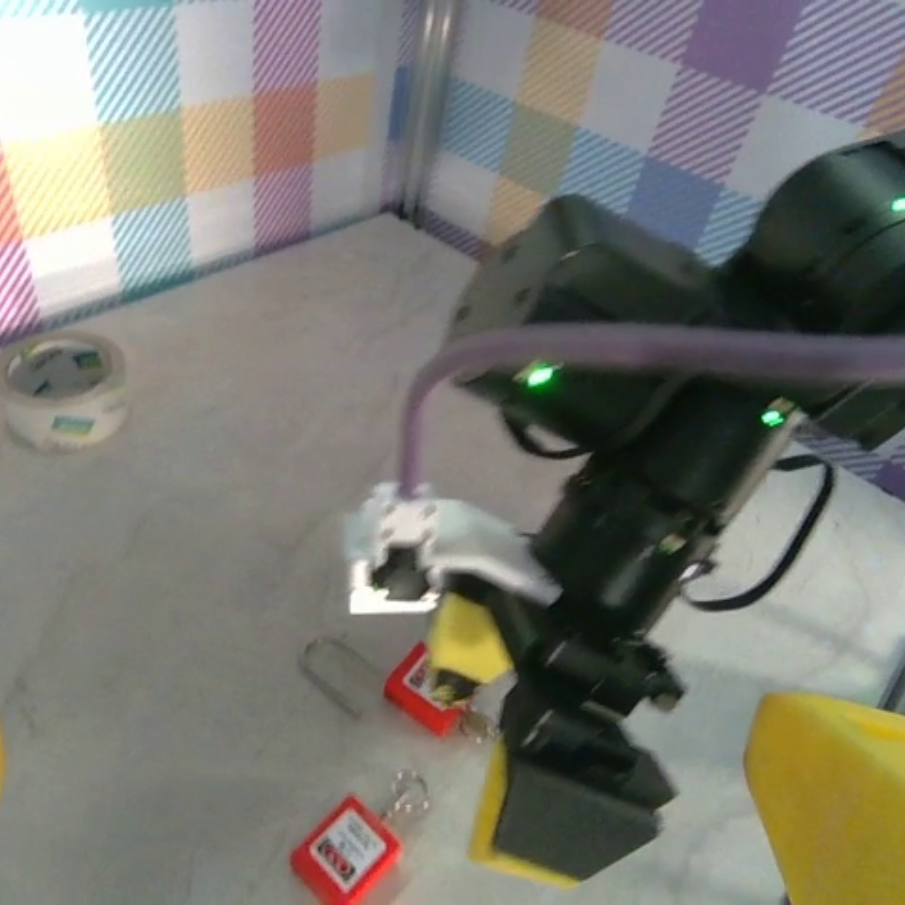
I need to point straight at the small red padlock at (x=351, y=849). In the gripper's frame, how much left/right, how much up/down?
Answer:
left 0.9 cm and down 27.4 cm
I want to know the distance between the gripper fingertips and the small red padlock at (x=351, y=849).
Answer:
32.9 cm
